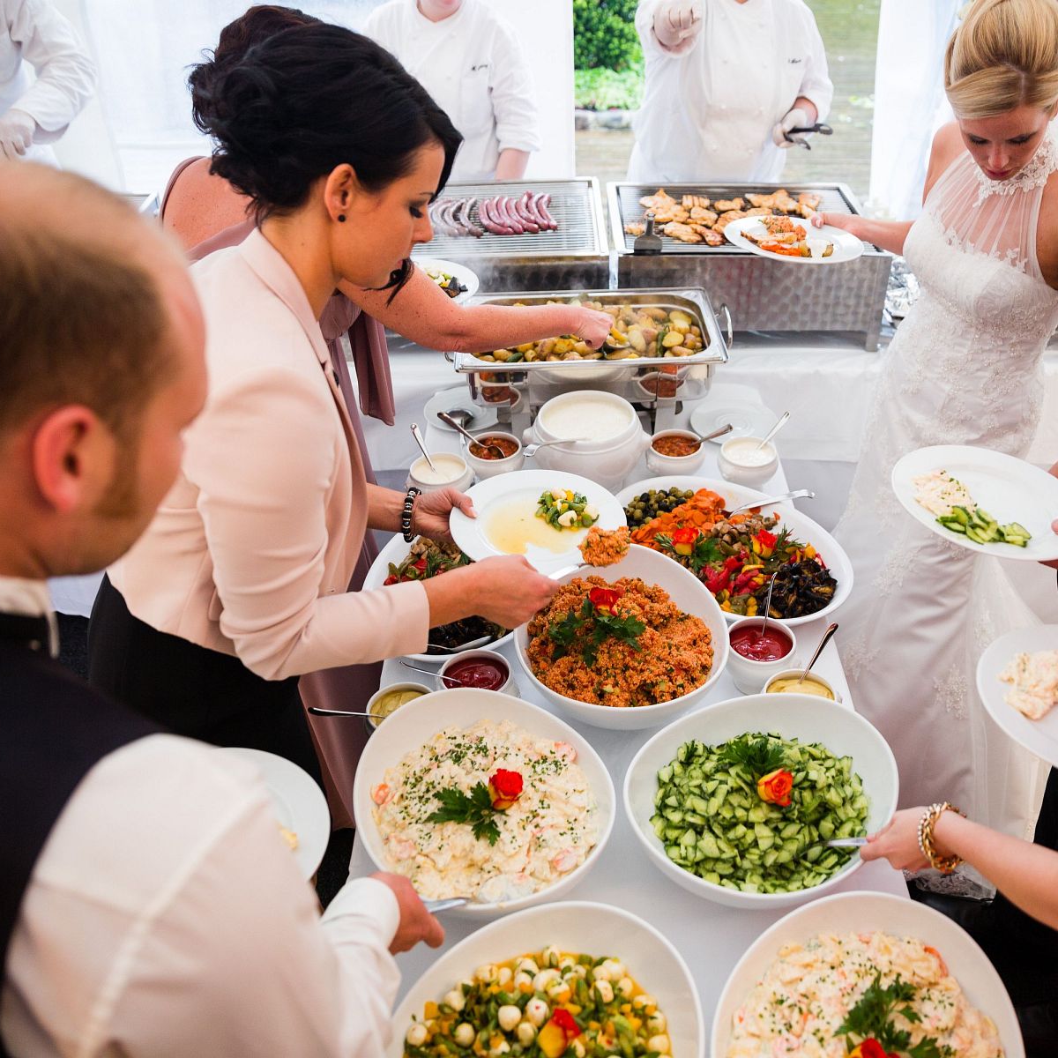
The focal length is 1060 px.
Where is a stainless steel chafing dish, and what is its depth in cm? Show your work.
Location: (604, 371)
Edges: (458, 371), (731, 339)
Apparent span = sqrt((731 - 458)^2 + (371 - 339)^2) = 275 px
Actual span: about 57.1 cm
Depth = focal length * actual span / apparent span = 1060 * 57.1 / 275 = 220.1 cm
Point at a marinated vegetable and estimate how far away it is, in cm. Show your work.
Location: (758, 813)
Edges: (655, 808), (866, 815)
Apparent span = sqrt((866 - 655)^2 + (815 - 808)^2) = 211 px
Actual span: about 26.9 cm
Depth = focal length * actual span / apparent span = 1060 * 26.9 / 211 = 135.1 cm
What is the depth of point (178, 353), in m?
0.813
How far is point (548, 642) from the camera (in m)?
1.568
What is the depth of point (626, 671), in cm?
151.3
